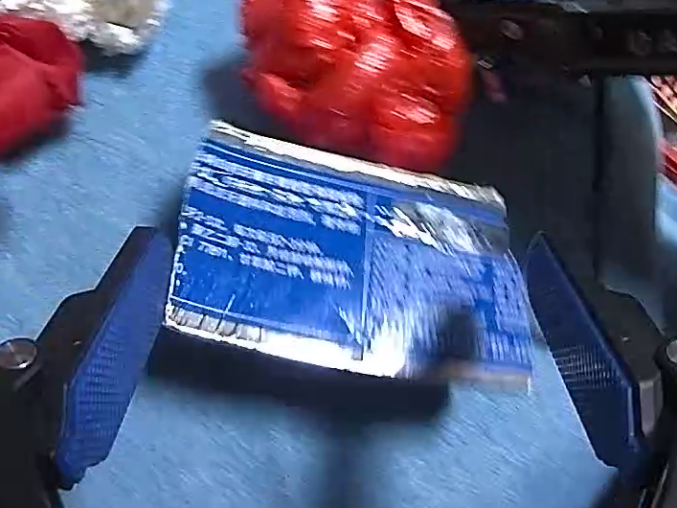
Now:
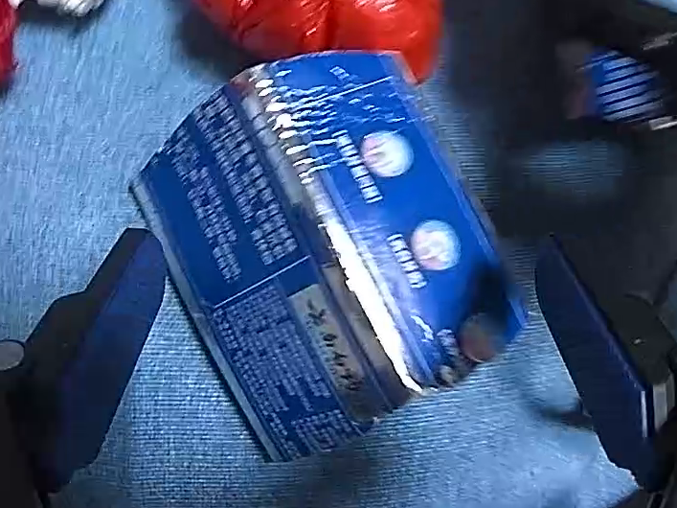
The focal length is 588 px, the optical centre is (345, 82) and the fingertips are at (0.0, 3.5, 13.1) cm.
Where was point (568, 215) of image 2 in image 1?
[554, 211]
